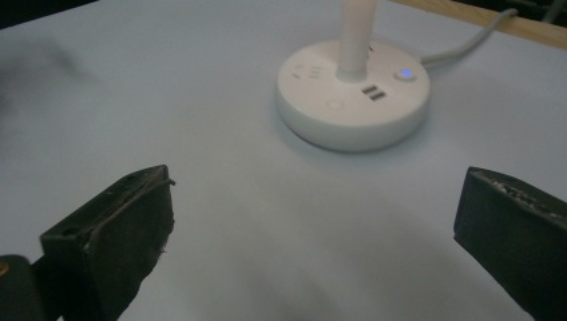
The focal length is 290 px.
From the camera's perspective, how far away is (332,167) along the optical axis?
0.202 m

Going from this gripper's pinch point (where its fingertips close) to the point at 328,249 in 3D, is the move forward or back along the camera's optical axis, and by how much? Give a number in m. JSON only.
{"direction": "forward", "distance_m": 0.052}

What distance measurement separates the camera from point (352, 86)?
0.213m

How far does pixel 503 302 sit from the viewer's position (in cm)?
14.0

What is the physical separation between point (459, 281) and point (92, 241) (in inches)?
6.45

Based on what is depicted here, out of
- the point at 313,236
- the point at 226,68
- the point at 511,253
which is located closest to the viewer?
the point at 511,253

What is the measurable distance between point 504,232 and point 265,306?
114 millimetres

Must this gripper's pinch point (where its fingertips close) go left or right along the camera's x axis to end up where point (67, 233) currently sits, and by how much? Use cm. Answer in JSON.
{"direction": "left", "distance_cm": 5.1}

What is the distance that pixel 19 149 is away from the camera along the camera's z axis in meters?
0.235

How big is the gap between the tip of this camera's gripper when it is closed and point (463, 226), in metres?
0.054

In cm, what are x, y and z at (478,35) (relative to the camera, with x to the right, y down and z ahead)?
(20.1, -12.9, 29.7)

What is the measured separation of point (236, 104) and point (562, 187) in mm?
237

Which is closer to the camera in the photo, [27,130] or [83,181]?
[83,181]

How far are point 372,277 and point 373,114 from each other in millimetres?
102

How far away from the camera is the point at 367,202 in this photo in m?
0.182

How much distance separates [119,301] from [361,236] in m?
0.133

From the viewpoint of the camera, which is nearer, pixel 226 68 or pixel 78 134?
pixel 78 134

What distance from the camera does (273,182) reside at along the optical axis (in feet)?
0.649

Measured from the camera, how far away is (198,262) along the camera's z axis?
0.538 ft

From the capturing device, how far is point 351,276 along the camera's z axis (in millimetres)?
154

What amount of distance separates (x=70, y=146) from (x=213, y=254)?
0.162m

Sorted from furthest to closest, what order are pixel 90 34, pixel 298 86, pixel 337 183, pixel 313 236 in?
1. pixel 90 34
2. pixel 298 86
3. pixel 337 183
4. pixel 313 236

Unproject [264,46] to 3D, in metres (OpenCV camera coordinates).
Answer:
(-0.021, -0.126, 0.319)

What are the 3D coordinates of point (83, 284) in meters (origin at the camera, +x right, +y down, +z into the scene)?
(-0.039, 0.025, 0.057)

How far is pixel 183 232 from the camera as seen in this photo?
17.8 cm

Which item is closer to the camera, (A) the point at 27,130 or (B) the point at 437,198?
(B) the point at 437,198

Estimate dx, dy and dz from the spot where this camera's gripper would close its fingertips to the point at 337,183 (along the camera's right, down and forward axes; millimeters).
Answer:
(27, 9, 81)
